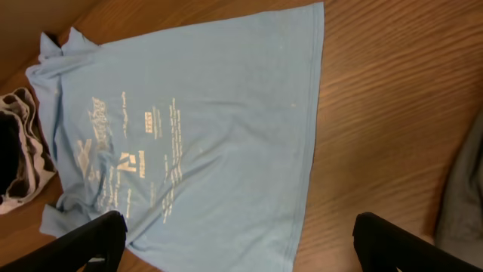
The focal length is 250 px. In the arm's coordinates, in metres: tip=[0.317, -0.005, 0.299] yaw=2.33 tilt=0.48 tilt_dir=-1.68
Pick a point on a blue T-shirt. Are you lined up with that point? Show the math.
Blue T-shirt: pixel (178, 109)
Spot straight below the gripper: (303, 145)
Offset right in the picture ~ -0.231 m
Offset up in the picture ~ 0.058 m
Picture right, in the arm's axes = (cos(yaw), sin(yaw)) = (cos(2.33), sin(2.33)) = (-0.688, 0.725)
Picture up, in the arm's axes = (-sin(yaw), cos(yaw)) = (-0.725, -0.688)
Move = offset right * picture right + offset up * picture up = -0.231 * (-0.688, 0.725) + 0.058 * (-0.725, -0.688) = (0.117, -0.207) m
Target = tip + move = (0.317, -0.005) + (0.117, -0.207) = (0.434, -0.212) m
Distance to move = sqrt(0.117**2 + (-0.207)**2) = 0.238 m
Lined up (within 0.02 m)? 0.238 >= 0.02, so no
